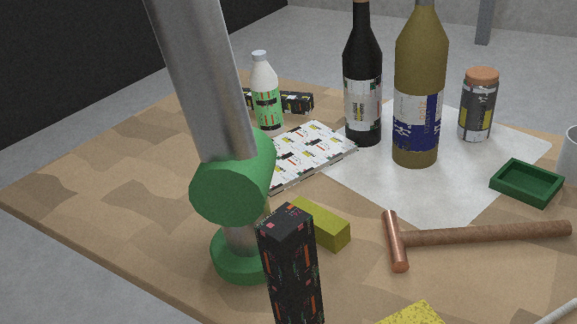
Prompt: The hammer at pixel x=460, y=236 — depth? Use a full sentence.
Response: Relative to the camera, the hammer at pixel x=460, y=236 sits at a depth of 63.9 centimetres.

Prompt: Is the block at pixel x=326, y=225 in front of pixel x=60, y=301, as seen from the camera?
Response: yes

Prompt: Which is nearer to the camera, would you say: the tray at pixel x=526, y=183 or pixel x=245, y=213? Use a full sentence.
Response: Between pixel x=245, y=213 and the tray at pixel x=526, y=183, the nearer to the camera turns out to be pixel x=245, y=213.

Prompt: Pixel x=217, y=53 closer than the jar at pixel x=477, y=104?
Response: yes

